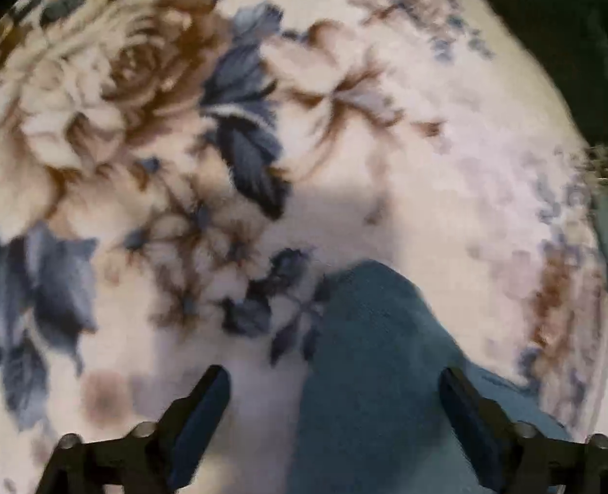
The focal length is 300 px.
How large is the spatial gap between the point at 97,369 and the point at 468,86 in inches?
12.50

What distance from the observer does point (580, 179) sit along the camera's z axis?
0.290 metres

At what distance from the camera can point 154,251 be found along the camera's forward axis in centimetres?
11.7

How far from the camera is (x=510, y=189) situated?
0.206 metres

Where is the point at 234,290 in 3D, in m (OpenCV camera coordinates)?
(-0.030, 0.018, 0.127)

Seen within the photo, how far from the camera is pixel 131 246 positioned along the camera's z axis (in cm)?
11.4

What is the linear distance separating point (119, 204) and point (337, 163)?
10.7cm

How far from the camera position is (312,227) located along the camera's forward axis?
14.2 centimetres

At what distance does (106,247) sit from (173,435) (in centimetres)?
8.3

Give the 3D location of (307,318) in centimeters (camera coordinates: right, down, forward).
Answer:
(0.1, 3.3, 13.6)

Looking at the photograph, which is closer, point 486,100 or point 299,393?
point 299,393

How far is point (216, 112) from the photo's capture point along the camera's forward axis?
134 millimetres

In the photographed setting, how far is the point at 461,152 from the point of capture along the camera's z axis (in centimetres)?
18.8

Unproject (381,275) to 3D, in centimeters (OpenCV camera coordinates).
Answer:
(3.9, 1.4, 14.6)

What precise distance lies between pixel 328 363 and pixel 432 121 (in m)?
0.168

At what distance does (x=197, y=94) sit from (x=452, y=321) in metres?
0.192

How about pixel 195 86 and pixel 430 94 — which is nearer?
pixel 195 86

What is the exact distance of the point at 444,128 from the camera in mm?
186

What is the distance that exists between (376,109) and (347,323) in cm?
12.5

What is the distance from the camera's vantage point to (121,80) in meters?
0.119

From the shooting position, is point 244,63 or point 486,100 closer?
point 244,63
